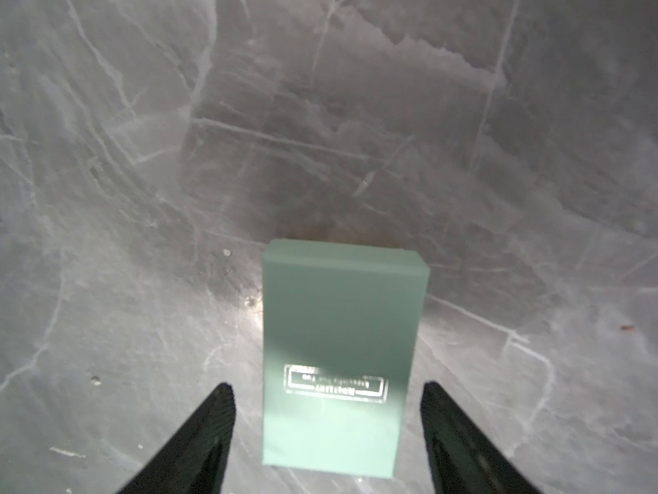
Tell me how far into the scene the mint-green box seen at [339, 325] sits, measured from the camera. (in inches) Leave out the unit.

3

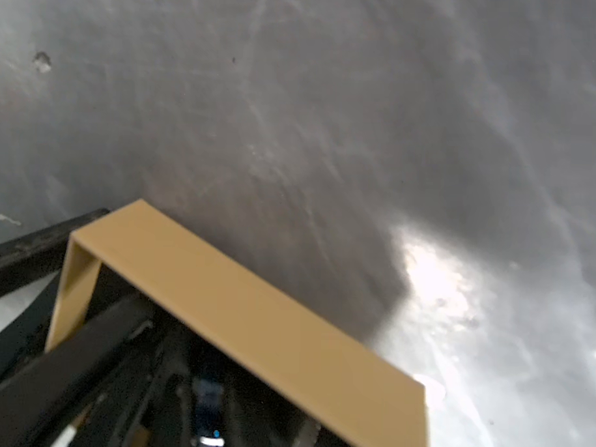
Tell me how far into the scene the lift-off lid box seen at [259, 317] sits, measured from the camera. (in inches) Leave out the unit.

4

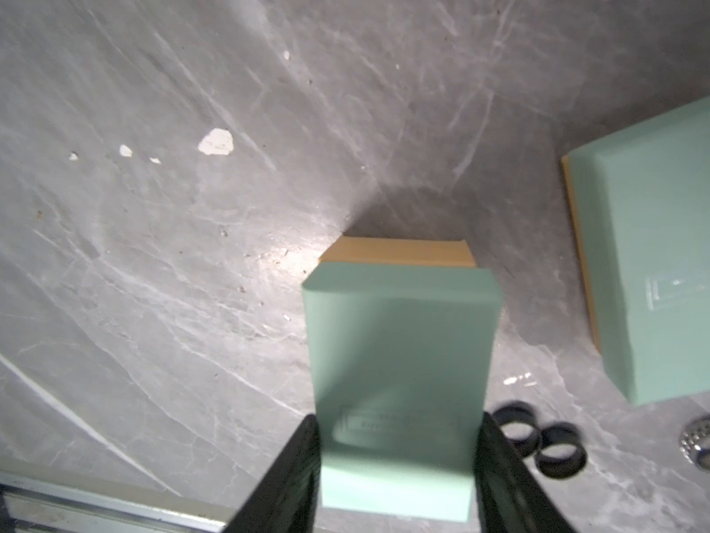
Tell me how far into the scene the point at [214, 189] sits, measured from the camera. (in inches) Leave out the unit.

5

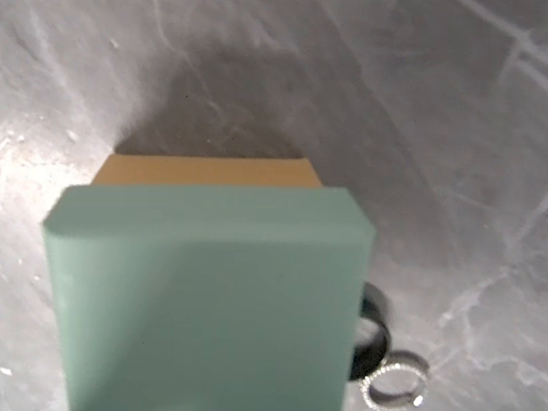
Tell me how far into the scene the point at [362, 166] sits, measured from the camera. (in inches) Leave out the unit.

5

